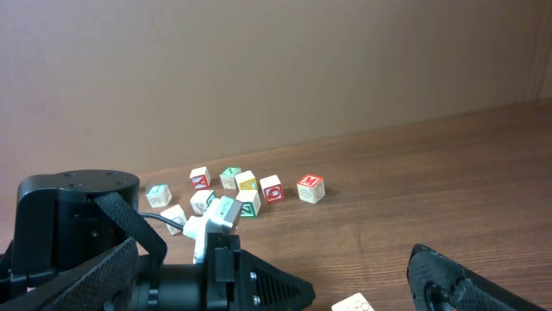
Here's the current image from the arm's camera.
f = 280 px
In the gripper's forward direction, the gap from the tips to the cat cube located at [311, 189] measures 29 cm.
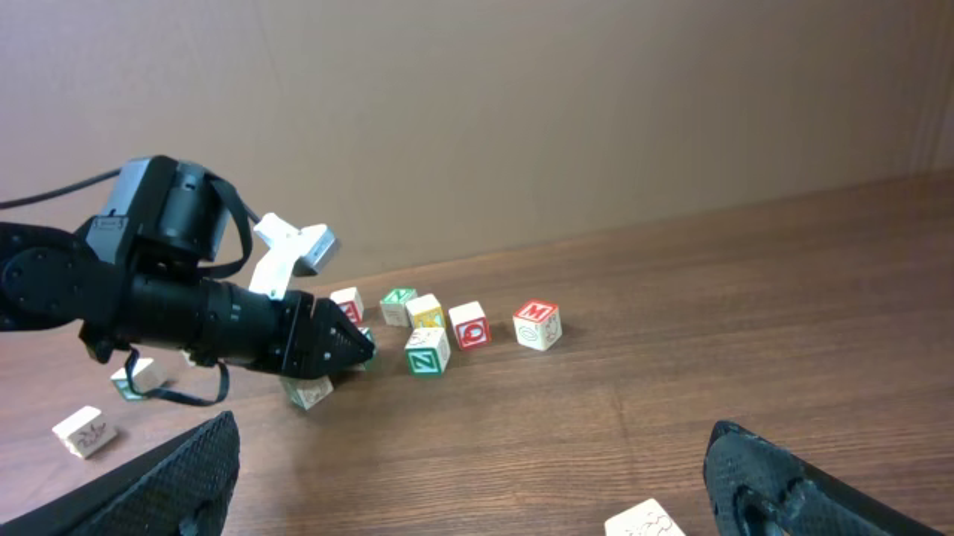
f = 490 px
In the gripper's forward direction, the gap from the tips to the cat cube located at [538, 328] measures 29 cm.
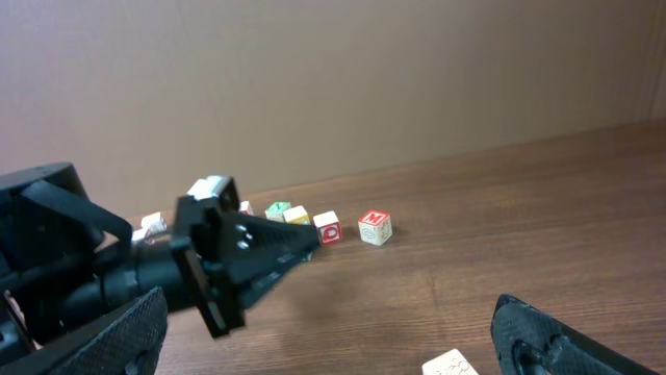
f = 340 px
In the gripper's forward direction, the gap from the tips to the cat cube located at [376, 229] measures 29 cm.
